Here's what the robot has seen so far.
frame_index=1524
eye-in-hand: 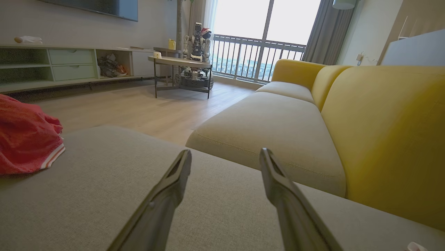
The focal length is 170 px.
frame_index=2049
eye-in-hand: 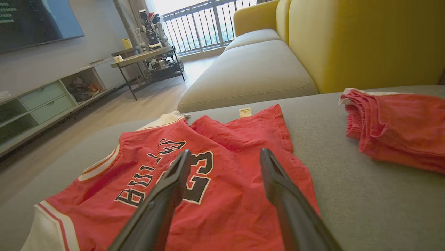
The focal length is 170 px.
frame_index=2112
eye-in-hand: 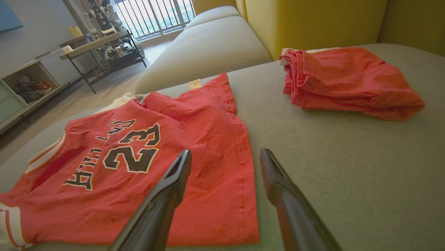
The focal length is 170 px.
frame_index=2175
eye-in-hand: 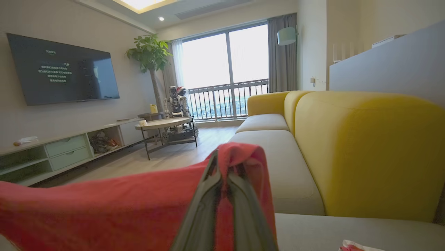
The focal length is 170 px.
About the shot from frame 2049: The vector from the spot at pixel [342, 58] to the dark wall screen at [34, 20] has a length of 293.5 cm.
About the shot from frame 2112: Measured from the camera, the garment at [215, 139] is 23.2 cm away.
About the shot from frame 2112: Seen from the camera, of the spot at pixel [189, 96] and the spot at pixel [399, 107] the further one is the spot at pixel [189, 96].
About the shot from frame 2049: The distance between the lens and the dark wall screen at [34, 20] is 178.5 cm.
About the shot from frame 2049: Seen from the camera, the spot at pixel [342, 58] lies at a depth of 49.7 cm.
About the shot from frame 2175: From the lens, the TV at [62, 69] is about 203.2 cm away.
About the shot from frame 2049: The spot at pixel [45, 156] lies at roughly 144.2 cm from the camera.
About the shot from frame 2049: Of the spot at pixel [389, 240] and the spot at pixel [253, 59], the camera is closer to the spot at pixel [389, 240].
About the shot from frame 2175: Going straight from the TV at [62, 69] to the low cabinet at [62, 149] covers 98.1 cm.
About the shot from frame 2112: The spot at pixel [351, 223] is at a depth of 14.7 cm.
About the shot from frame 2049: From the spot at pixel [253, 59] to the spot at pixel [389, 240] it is 98.1 cm.
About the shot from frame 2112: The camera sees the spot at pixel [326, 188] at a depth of 17.0 cm.
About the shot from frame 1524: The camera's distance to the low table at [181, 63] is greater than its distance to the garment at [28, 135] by 169.3 cm.
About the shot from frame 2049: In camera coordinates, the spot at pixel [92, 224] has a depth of 23.6 cm.
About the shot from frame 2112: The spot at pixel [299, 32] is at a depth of 52.0 cm.
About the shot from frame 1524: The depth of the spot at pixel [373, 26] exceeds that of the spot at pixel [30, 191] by 131.6 cm.
